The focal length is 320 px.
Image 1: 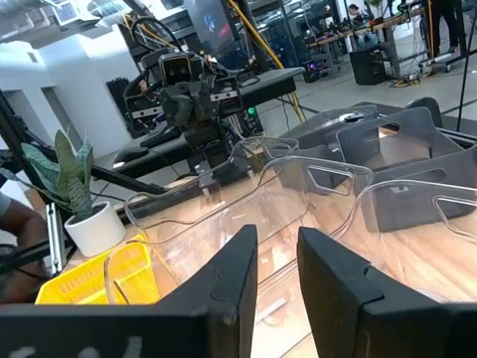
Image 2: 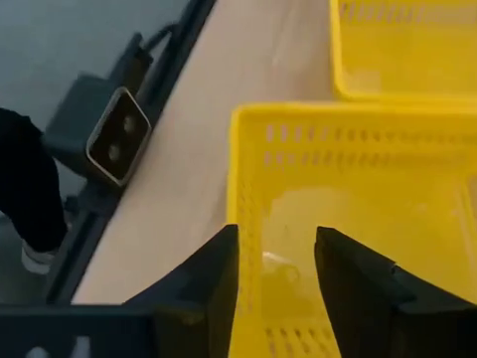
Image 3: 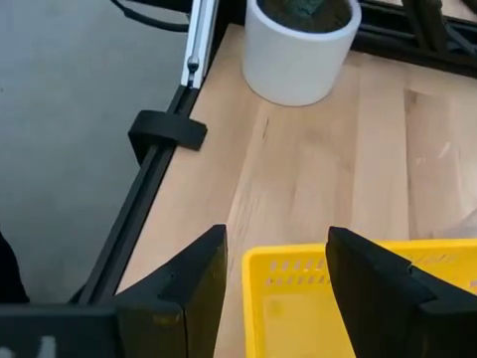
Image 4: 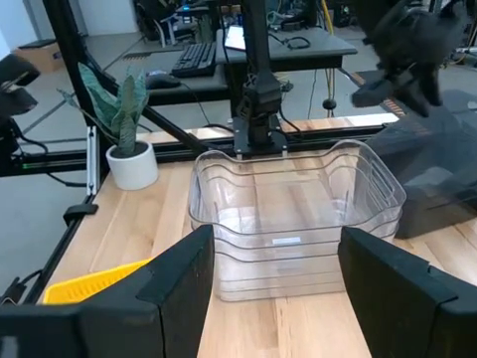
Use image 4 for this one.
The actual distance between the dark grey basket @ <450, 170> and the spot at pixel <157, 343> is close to 58.0 cm.
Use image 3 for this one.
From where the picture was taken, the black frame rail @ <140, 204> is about 24.1 cm away.
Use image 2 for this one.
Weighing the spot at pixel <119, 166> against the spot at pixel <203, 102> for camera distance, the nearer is the spot at pixel <119, 166>.
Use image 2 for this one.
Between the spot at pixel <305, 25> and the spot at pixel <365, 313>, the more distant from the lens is the spot at pixel <305, 25>.
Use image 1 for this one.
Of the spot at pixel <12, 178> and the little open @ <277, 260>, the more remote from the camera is the spot at pixel <12, 178>.
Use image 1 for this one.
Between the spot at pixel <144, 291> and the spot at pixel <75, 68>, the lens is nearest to the spot at pixel <144, 291>.
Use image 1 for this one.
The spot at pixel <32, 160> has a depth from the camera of 63.1 cm.
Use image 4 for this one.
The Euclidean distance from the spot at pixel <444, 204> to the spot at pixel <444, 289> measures 49.4 cm.
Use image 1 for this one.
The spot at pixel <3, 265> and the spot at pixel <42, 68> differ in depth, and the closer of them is the spot at pixel <3, 265>.
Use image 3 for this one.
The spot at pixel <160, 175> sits 25.3 cm from the camera.
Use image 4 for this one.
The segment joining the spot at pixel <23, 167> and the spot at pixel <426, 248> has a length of 86.6 cm.
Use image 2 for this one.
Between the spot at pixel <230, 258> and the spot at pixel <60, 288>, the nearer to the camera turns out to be the spot at pixel <230, 258>.
